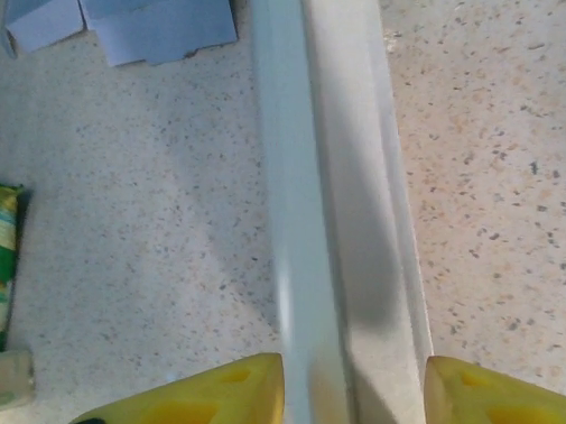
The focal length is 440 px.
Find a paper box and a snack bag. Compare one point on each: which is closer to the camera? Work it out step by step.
Paper box: at (157, 6), depth: about 29.2 cm
Snack bag: at (2, 196), depth: about 36.0 cm
Comparison: 29.2 < 36.0
Closer to the camera: paper box
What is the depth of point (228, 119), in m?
0.277
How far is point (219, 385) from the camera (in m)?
0.075
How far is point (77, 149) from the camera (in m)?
0.355
